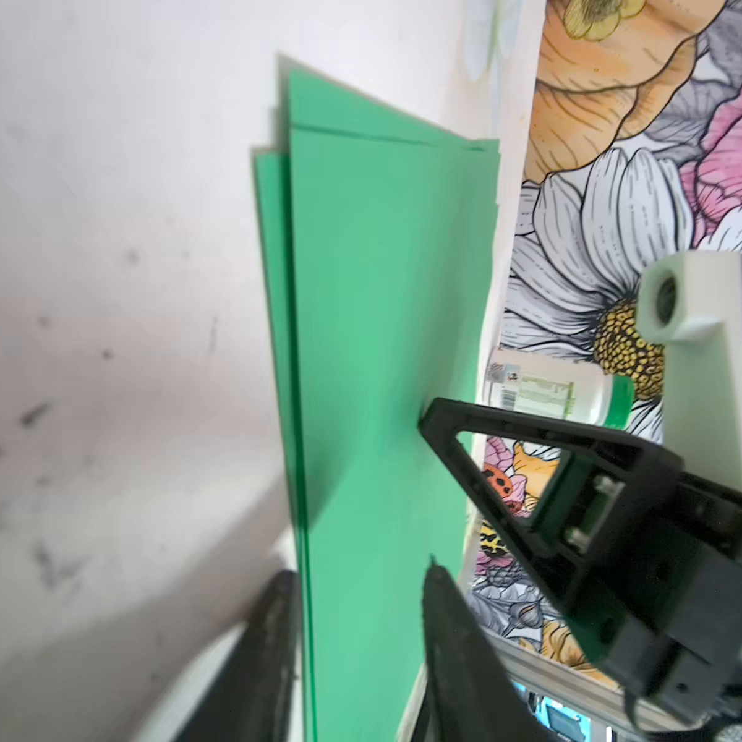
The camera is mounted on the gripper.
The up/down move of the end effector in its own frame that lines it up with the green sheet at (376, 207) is 7.3 centimetres up.
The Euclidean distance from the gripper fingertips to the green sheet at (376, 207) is 8.7 centimetres.
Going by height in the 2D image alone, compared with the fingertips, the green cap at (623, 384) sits higher.
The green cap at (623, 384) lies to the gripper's right.
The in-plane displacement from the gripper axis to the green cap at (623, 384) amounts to 19.6 centimetres right and 7.1 centimetres down.
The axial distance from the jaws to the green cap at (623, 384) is 21.2 centimetres.
